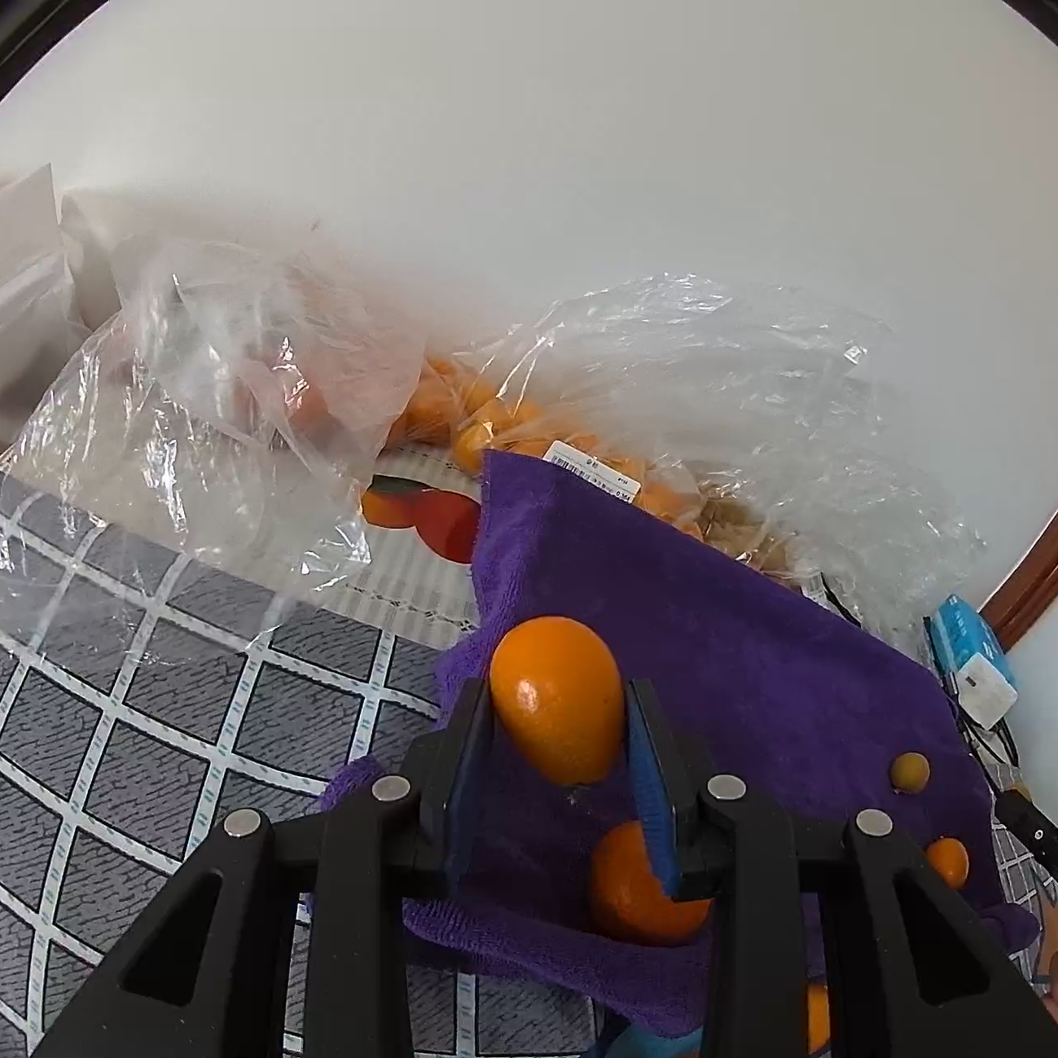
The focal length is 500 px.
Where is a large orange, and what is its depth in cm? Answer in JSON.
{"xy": [557, 689], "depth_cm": 10.3}
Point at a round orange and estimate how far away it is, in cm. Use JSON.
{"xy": [941, 850], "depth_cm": 18.4}
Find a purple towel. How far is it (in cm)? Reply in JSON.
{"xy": [801, 704], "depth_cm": 25.7}
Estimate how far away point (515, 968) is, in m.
0.10
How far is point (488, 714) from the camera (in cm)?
10.5
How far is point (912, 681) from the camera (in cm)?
29.1
